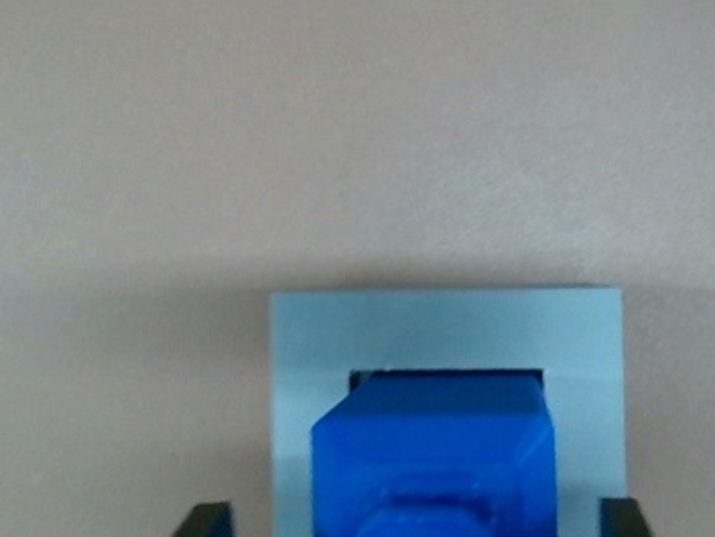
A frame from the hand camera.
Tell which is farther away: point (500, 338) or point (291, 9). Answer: Looks like point (291, 9).
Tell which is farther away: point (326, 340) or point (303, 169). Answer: Looks like point (303, 169).
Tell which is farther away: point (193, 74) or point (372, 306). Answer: Looks like point (193, 74).
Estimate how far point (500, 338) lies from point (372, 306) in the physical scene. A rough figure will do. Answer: Somewhere around 3 centimeters.
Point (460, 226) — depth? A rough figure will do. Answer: It's roughly 28 centimeters from the lens.
